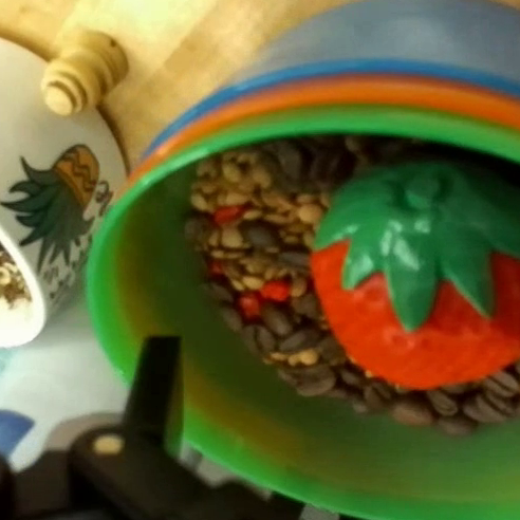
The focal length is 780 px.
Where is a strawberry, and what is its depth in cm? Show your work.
Position in the image: (433, 258)
Endpoints: (421, 162), (449, 383)
Span in the image = sqrt((449 - 421)^2 + (383 - 162)^2) = 223 px
Actual span: about 4.1 cm
Depth = focal length * actual span / span in the image = 780 * 4.1 / 223 = 14.3 cm
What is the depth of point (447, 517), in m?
0.18
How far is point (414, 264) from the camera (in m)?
0.13
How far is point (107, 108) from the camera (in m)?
0.23
